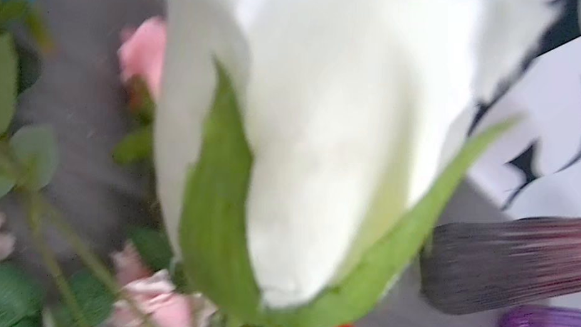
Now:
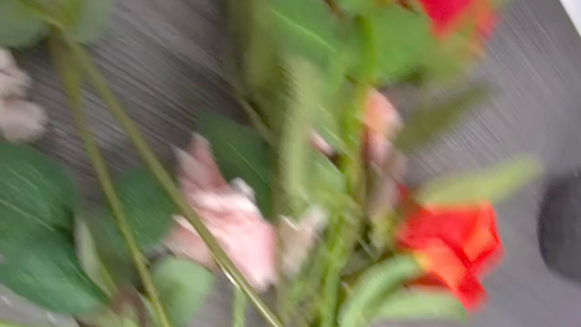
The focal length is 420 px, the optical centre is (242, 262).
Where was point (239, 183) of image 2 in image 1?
[161, 272]
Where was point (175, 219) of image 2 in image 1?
[115, 303]
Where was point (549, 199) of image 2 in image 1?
[418, 251]
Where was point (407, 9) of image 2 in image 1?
hidden
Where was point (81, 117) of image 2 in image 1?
[39, 238]
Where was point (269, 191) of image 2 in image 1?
[181, 274]
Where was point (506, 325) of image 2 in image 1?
out of view
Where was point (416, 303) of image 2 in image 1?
out of view
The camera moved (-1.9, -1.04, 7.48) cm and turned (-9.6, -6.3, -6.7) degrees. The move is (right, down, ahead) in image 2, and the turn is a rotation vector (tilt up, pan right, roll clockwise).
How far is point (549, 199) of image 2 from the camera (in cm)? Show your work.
Same point in image 1: (418, 251)
Lens distortion: small
With the camera's turn undone = (418, 251) rotated by (9.6, 6.3, 6.7) degrees = (483, 202)
Parallax in x = 483 − 549 = -66 px
Pixels from centre = 483 − 242 = 241 px
Depth = (focal length × move right − pixels from centre × move ahead) / parallax = (420 × (-1.9) − 241 × 7.48) / (-66) = (-798 − 1802.68) / (-66) = -2600.68 / (-66) = 39.4 cm
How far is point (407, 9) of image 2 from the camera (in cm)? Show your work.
Same point in image 1: hidden, so can't triangulate
Depth by eye ≈ 20.9 cm
